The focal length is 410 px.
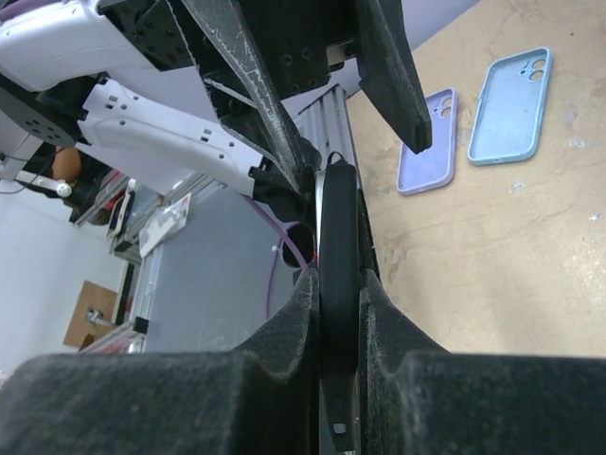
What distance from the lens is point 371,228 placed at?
1.743 feet

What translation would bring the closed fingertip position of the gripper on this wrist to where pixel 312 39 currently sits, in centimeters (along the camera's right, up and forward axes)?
(-0.9, 10.6, 4.6)

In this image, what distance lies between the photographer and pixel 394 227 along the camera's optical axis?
0.505 metres

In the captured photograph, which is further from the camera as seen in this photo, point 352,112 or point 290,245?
point 352,112

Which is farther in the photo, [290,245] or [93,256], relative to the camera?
[93,256]

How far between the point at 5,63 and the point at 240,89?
0.338 meters

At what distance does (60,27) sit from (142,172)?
0.798 m

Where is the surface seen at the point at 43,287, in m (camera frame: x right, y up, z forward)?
(-1.631, -0.382, 2.751)

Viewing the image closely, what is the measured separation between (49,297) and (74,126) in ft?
8.903

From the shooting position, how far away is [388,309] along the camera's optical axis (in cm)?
10.2

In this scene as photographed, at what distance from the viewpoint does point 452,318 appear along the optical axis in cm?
39.5

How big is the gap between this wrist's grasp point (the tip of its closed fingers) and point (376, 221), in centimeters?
39.2

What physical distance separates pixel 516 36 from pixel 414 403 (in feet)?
1.973

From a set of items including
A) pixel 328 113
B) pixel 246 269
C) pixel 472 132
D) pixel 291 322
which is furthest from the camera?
pixel 328 113

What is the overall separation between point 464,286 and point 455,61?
341 millimetres

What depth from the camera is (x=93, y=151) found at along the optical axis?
107.1 cm

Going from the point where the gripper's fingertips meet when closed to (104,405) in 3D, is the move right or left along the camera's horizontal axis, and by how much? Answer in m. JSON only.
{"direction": "left", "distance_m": 0.030}

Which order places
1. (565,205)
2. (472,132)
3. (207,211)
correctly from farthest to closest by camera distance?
(207,211), (472,132), (565,205)

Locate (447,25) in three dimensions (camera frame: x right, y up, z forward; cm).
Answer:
(22.3, 31.2, 61.5)

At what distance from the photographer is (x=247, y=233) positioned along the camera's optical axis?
724 mm

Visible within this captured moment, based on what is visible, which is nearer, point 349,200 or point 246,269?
point 349,200

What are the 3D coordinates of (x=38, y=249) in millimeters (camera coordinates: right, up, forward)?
(-1715, -147, 2850)

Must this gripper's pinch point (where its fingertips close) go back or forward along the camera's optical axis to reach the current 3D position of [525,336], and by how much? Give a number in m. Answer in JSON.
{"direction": "forward", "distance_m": 0.190}

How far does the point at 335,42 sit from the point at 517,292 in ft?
0.930

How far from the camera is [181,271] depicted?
83.2 centimetres

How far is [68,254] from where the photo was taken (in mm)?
2978

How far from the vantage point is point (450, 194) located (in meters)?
0.466
